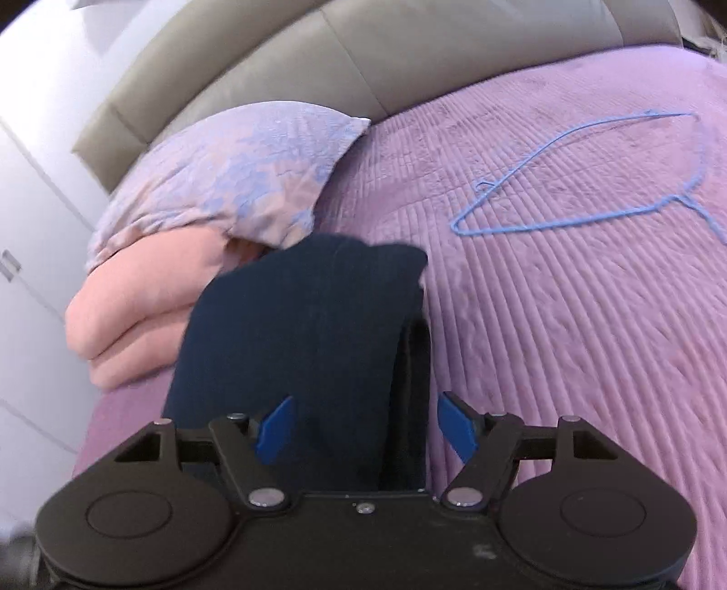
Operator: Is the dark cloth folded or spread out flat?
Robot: Folded
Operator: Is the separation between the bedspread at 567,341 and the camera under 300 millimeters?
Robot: yes
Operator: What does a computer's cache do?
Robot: It keeps frequently used data close at hand so it can be accessed faster.
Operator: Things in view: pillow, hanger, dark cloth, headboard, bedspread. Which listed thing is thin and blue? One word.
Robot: Hanger
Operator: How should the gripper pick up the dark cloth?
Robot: Pinch the fabric gently and lift
